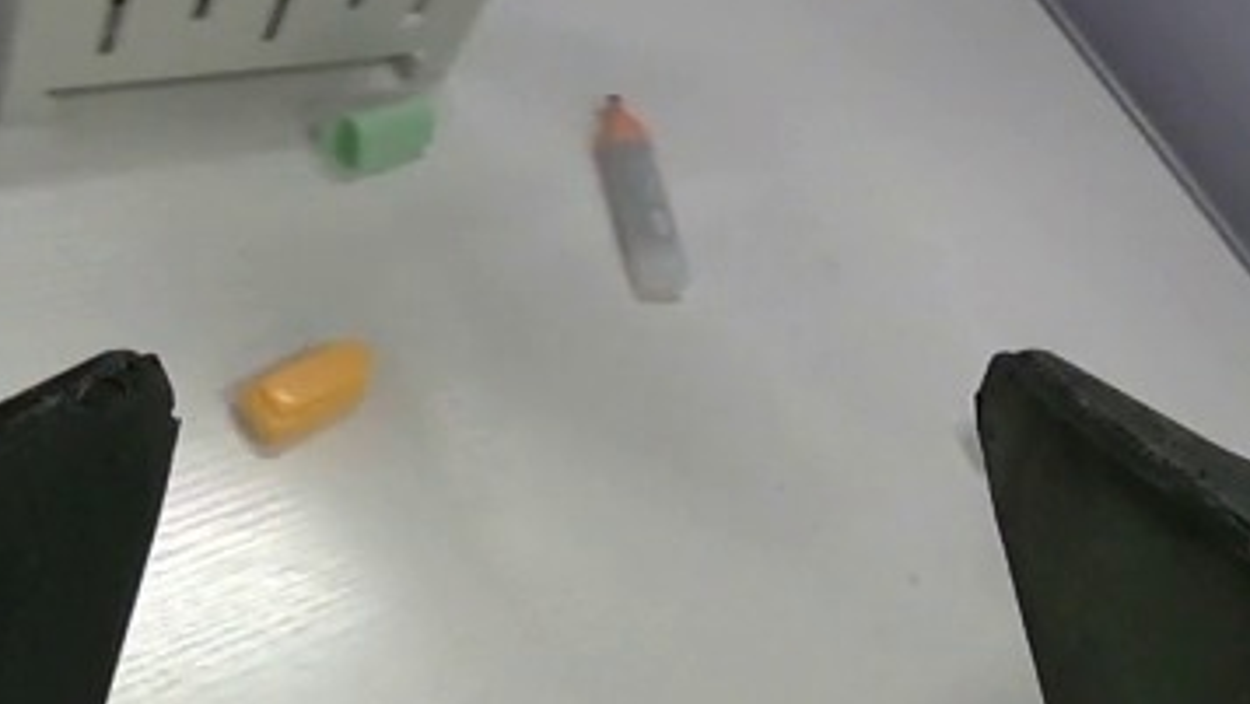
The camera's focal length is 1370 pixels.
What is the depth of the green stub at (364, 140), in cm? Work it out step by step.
Physical span ~ 4.3 cm
Edge pixels: (327, 150), (433, 124)
Apparent span = sqrt((433 - 327)**2 + (150 - 124)**2) = 109 px
Depth = focal length * physical span / apparent span = 1370 * 4.3 / 109 = 54.0 cm
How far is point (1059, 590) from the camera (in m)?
0.126
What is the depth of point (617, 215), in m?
0.589
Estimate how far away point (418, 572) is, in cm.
45.5
